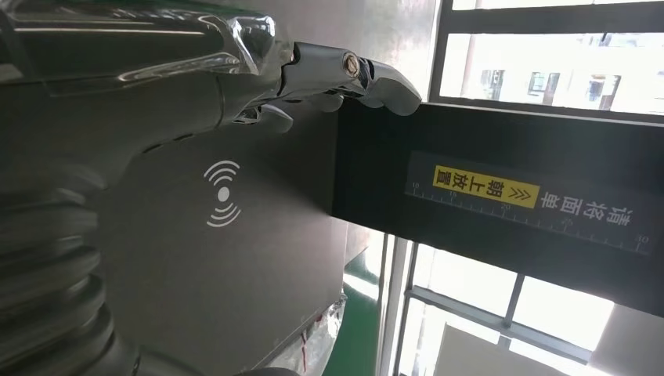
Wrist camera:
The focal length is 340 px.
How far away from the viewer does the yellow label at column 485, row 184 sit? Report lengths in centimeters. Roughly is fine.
29 centimeters.

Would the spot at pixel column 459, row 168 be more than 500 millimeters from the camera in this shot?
No.

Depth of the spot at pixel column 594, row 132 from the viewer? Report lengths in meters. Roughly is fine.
0.24 meters.

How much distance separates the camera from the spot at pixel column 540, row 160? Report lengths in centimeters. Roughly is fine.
26 centimeters.

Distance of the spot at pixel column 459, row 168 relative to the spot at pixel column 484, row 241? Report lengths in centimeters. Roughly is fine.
7 centimeters.

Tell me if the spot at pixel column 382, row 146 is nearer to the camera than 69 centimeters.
Yes.

